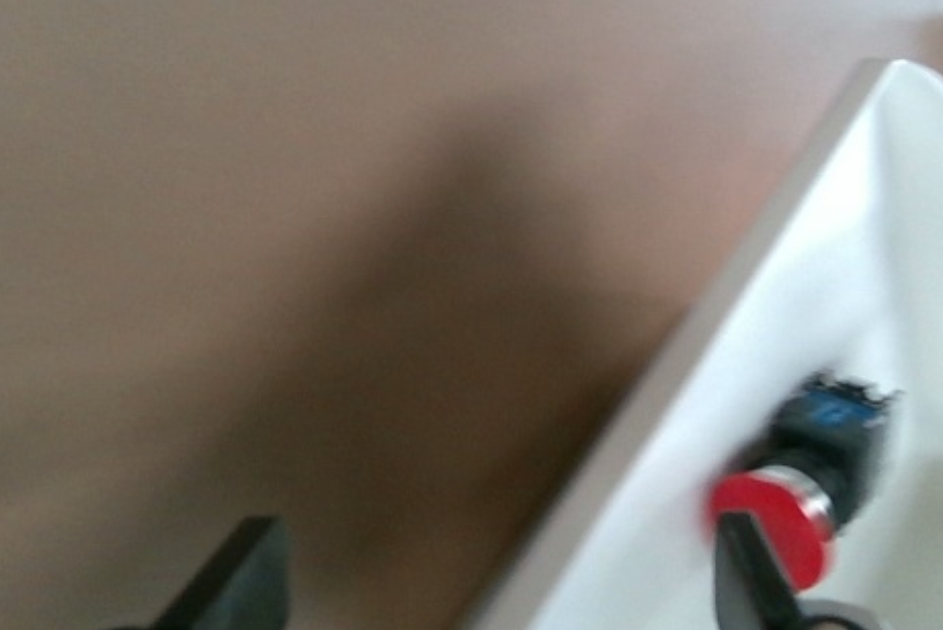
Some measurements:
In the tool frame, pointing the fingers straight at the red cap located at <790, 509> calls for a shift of 78 mm right and 22 mm down.
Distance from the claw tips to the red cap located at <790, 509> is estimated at 102 mm.
